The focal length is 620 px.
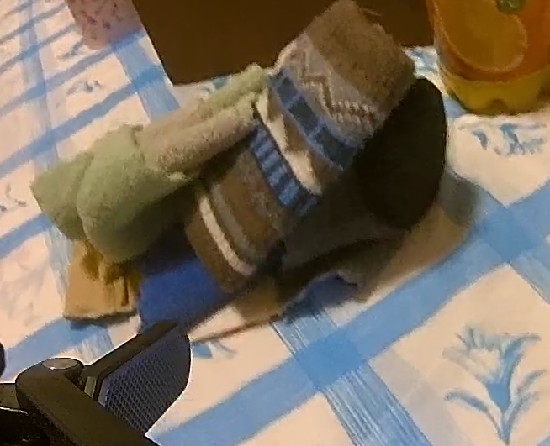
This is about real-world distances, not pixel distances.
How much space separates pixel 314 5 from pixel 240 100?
0.471 feet

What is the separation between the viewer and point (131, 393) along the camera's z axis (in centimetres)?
10.9

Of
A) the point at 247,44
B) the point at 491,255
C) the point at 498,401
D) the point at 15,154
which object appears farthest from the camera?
the point at 15,154

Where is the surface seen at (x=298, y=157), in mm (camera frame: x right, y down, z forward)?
(11, -30, 288)

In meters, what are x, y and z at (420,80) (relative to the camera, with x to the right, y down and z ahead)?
(0.068, -0.067, 0.286)

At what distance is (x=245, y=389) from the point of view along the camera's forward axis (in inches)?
11.87

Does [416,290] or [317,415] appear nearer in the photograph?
[317,415]

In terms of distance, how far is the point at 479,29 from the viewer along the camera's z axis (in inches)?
13.39

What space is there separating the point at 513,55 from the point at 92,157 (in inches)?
9.81

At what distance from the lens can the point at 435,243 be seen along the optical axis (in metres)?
0.32

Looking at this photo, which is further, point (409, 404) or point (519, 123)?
point (519, 123)

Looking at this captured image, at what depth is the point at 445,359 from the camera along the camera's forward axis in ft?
0.90

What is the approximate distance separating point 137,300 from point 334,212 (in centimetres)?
12.9

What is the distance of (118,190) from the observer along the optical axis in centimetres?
31.3

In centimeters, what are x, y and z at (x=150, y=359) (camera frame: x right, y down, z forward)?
(-2.4, 2.6, 11.7)

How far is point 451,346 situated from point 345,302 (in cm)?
6.2

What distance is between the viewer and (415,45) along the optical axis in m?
0.45

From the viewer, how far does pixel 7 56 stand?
2.428 feet

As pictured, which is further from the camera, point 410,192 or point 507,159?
point 507,159

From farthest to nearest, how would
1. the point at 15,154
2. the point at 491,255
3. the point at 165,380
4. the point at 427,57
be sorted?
the point at 15,154 → the point at 427,57 → the point at 491,255 → the point at 165,380

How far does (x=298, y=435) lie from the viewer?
27.4 cm

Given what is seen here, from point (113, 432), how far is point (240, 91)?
288mm

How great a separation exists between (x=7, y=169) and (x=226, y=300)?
1.024ft
